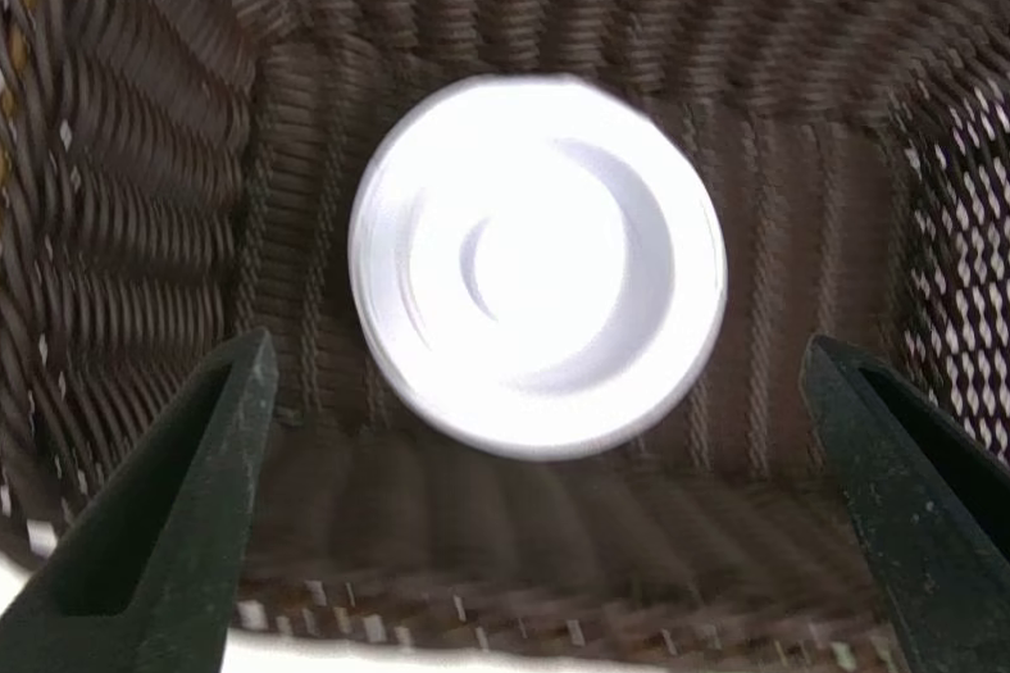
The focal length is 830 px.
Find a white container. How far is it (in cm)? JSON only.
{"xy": [537, 268], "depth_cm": 25.6}
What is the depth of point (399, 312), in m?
0.250
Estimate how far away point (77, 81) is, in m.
0.181
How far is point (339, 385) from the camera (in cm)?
26.3
